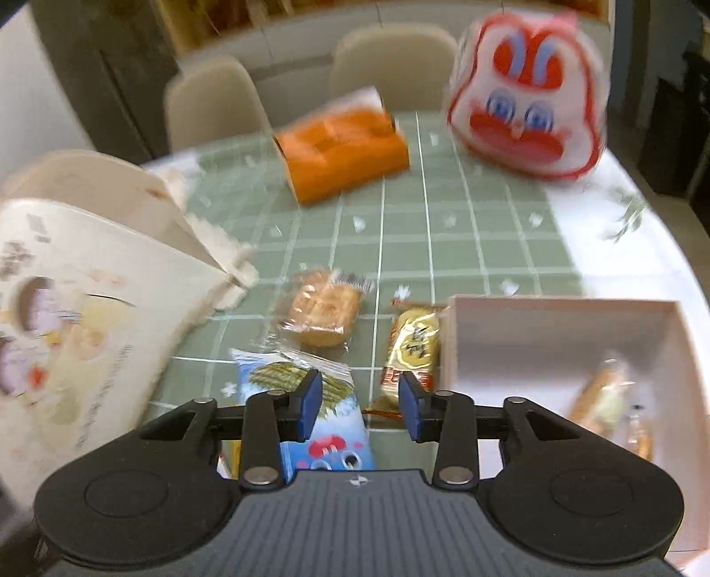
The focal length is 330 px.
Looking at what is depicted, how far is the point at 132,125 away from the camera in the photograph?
1239mm

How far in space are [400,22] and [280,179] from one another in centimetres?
88.9

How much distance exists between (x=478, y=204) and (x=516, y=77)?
0.167m

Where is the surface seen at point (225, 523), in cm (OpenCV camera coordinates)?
(-2.2, 3.7, 4.2)

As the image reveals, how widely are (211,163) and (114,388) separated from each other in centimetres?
43.1

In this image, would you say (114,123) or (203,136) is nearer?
(203,136)

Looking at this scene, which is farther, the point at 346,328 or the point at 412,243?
the point at 412,243

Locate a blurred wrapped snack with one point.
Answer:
[603, 394]

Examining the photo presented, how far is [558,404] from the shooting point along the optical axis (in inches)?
8.46

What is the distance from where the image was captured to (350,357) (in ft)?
0.897

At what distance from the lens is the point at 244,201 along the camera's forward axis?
17.33 inches

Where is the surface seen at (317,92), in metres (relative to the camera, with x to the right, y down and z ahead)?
(-0.154, -0.787, 1.088)

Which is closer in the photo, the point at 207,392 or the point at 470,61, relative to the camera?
the point at 207,392

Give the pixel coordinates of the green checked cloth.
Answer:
(443, 223)

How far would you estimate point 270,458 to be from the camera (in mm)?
61

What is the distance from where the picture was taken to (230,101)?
98.7cm

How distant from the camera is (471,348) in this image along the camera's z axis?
243 mm

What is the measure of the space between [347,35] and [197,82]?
576 millimetres

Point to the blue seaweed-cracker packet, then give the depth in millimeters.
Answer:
(328, 426), 201 millimeters

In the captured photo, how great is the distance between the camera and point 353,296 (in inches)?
10.65
